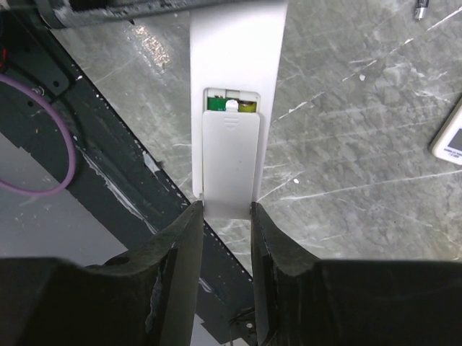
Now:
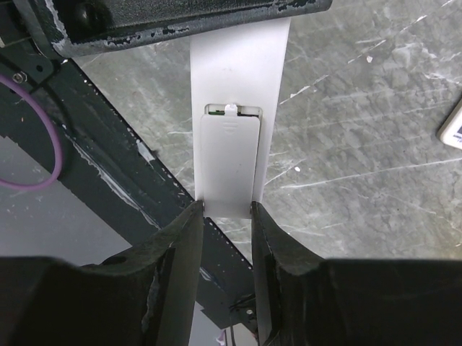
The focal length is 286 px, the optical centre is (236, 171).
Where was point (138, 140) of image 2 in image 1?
[144, 152]
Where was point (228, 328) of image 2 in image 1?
[228, 343]
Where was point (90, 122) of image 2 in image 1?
[100, 134]
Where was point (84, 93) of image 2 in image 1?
[96, 107]
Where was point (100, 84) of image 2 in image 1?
[111, 99]
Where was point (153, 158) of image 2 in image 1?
[158, 169]
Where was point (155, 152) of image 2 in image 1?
[160, 163]
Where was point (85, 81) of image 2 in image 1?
[97, 95]
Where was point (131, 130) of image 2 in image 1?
[138, 142]
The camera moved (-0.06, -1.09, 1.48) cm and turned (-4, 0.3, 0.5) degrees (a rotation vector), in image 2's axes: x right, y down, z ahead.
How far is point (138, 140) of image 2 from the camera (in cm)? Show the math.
Same point in image 1: (144, 152)
Lens distortion: small
Without the rotation = (144, 152) rotated by (4, -0.3, -0.5) degrees = (141, 133)
Disparity in y = 133 - 140 = -7 px, too small to triangulate
Depth by eye ≈ 33.0 cm
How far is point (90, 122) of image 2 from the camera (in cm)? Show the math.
Same point in image 1: (100, 134)
Lens distortion: small
Without the rotation = (100, 134) rotated by (4, -0.3, -0.5) degrees = (96, 115)
Disparity in y = 115 - 122 = -7 px, too small to triangulate
Depth by eye ≈ 31.6 cm
